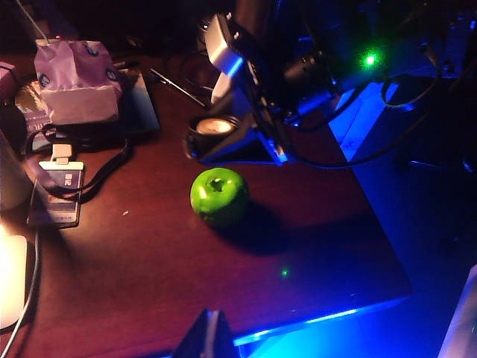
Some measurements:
Determine whether the green apple at 219,190 is within 70cm of the end-effector fingertips.
Yes
